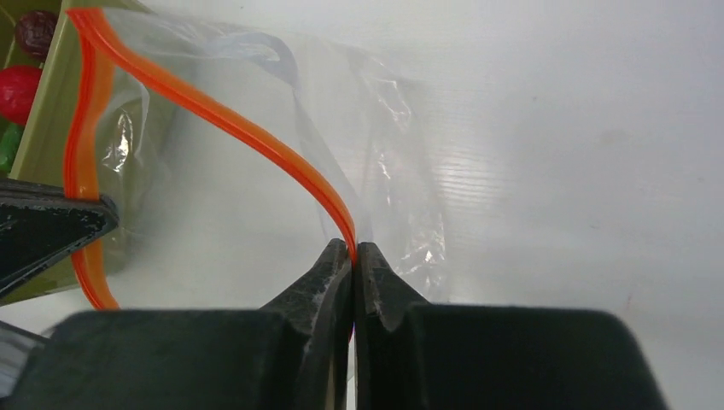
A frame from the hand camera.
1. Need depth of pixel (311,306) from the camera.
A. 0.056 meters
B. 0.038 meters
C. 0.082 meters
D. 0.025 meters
C. 0.082 meters
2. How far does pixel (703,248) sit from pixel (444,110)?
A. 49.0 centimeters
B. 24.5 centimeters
B. 24.5 centimeters
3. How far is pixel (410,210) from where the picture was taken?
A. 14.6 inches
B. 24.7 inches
A. 14.6 inches
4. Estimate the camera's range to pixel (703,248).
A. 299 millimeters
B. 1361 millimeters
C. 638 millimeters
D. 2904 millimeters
A. 299 millimeters
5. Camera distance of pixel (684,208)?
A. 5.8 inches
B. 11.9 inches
B. 11.9 inches
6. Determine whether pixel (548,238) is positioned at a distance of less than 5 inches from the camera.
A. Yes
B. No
B. No
